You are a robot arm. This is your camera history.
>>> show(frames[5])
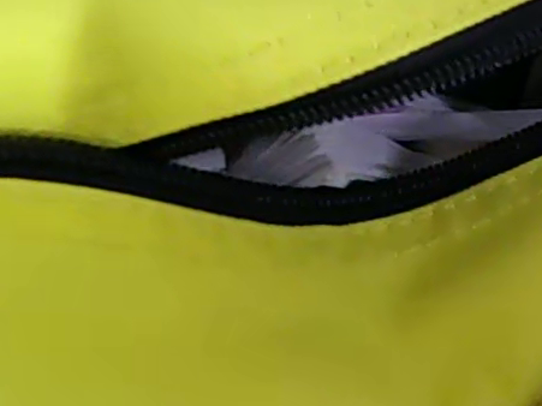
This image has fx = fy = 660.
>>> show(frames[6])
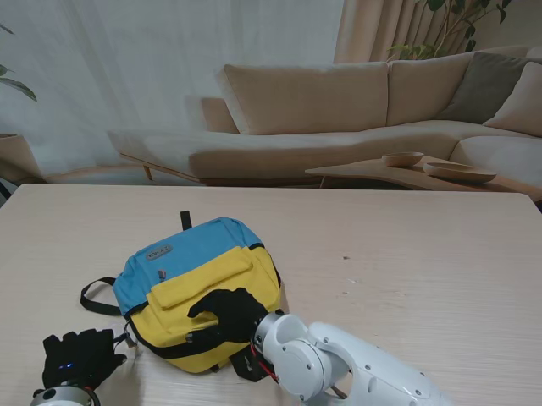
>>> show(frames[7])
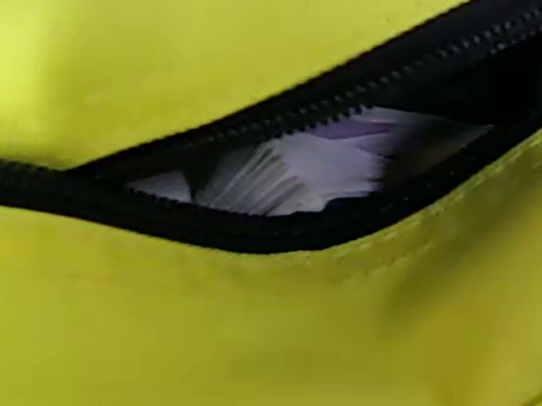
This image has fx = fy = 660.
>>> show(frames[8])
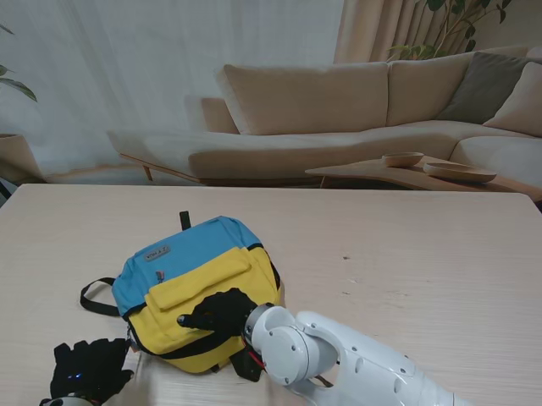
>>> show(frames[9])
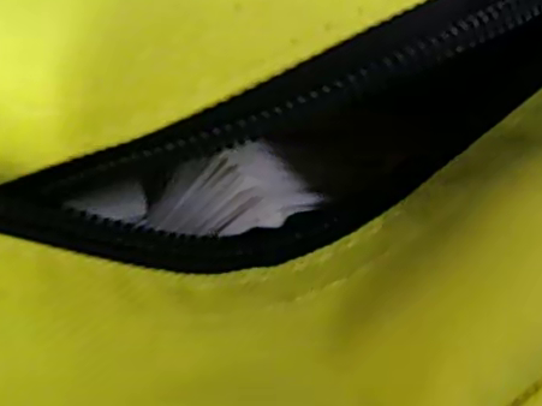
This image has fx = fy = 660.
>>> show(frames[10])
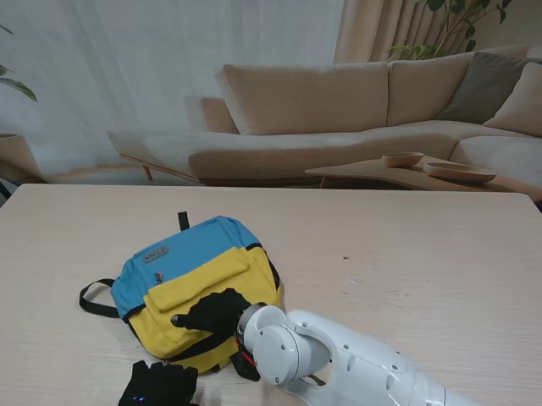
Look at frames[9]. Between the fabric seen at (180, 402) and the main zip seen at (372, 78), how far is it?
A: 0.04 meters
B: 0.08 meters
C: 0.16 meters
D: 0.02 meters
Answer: A
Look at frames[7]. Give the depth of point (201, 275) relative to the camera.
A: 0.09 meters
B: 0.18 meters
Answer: A
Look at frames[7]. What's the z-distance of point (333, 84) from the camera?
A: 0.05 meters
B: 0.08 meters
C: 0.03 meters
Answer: B
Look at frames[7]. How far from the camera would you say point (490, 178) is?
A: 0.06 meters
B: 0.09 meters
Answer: B
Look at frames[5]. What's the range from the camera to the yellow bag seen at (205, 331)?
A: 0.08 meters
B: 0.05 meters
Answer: A
